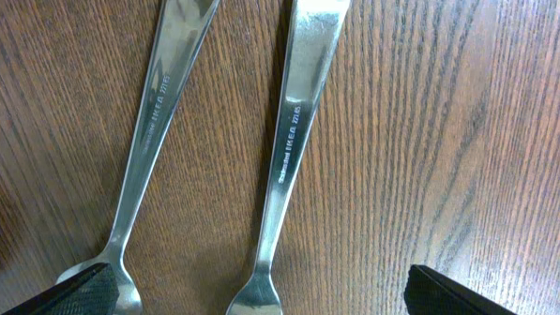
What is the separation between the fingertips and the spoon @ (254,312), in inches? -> 2.6 in
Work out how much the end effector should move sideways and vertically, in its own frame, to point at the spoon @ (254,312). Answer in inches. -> 0.1 in to the left, 2.2 in down
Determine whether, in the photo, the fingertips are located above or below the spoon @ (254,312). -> above
